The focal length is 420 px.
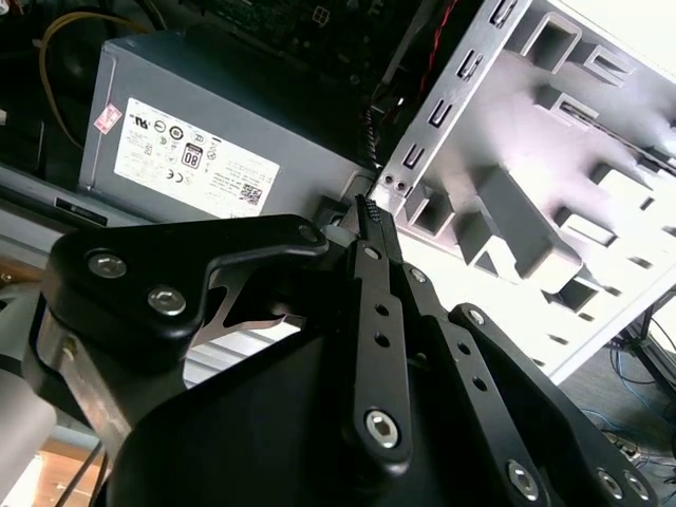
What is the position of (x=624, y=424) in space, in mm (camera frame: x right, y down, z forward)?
(1266, 765, 1817)

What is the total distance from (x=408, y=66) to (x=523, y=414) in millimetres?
148

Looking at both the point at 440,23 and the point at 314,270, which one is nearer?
the point at 314,270

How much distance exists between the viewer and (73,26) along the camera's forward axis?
31.5 cm

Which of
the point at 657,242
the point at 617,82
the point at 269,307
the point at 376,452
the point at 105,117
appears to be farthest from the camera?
the point at 657,242

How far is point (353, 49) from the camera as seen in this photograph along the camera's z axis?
1.014 ft

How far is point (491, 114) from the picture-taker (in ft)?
1.116

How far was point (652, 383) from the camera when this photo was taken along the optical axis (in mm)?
1676

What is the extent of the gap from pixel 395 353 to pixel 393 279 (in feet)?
0.149

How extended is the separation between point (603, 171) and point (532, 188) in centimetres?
5.7

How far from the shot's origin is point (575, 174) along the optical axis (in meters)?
0.363

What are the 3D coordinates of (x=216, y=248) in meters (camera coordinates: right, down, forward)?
(-0.027, 0.000, 0.094)

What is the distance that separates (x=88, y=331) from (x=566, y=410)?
9.8 centimetres

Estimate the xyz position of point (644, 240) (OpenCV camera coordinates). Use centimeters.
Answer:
(29.9, -0.9, 40.2)

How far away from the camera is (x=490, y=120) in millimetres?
343

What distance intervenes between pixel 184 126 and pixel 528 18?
25.1 centimetres

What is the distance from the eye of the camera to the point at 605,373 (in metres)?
1.643

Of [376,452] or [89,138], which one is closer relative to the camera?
[376,452]

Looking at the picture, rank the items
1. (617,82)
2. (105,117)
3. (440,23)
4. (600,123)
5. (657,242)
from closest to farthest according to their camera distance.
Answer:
(440,23)
(105,117)
(617,82)
(600,123)
(657,242)

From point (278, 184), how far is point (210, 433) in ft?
0.550

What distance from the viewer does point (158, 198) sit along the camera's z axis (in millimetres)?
224

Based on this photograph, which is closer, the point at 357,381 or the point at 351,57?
the point at 357,381

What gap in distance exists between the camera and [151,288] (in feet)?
0.250
